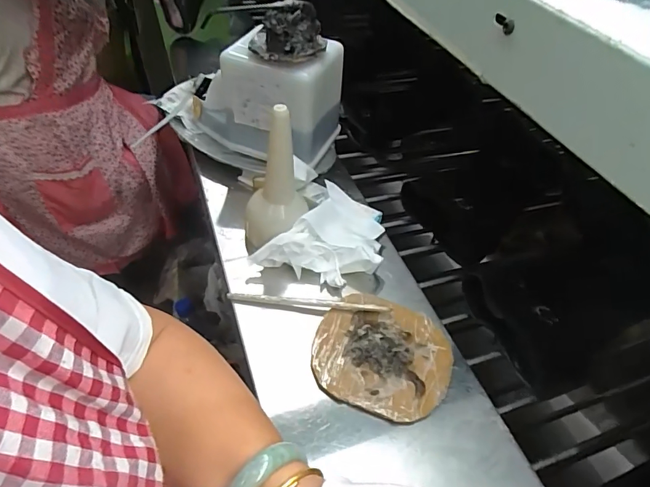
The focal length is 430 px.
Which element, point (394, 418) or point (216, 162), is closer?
point (394, 418)

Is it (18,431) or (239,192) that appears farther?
(239,192)

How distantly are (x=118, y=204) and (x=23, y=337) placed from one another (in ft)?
2.984

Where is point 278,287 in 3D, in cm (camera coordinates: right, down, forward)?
(-6.3, 5.9, 58.4)

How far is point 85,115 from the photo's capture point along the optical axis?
3.027 feet

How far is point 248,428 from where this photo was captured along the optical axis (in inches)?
11.85

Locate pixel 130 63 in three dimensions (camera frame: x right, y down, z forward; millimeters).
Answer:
(-725, -675, 1619)

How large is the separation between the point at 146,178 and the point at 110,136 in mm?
120

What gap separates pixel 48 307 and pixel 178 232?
988 mm

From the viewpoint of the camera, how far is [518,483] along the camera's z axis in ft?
1.388

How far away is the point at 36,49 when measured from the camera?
773mm

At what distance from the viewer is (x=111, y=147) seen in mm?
970

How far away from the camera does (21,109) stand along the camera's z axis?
2.763ft

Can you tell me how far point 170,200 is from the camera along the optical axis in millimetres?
1100

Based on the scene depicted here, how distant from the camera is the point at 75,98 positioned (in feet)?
2.951

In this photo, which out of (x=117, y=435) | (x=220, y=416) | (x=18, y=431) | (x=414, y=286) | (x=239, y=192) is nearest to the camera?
(x=18, y=431)

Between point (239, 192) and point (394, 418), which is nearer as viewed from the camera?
point (394, 418)

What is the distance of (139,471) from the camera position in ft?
0.788

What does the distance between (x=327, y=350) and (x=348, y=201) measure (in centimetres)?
23.9

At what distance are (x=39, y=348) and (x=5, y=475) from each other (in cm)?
5.2

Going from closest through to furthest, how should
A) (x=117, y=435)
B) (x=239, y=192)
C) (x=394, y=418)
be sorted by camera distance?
(x=117, y=435)
(x=394, y=418)
(x=239, y=192)

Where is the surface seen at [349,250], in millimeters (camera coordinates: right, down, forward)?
(31, 9, 558)

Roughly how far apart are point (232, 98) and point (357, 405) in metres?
0.480
